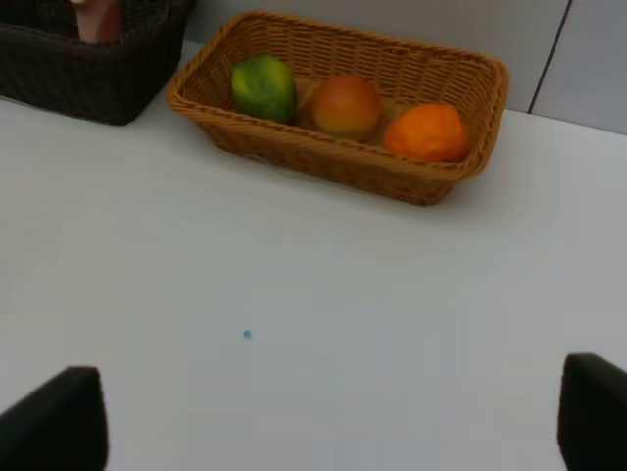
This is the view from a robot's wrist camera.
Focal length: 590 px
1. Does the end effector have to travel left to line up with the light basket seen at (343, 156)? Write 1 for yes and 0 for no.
0
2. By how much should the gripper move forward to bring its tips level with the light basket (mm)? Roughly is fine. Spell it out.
three hundred seventy-eight millimetres
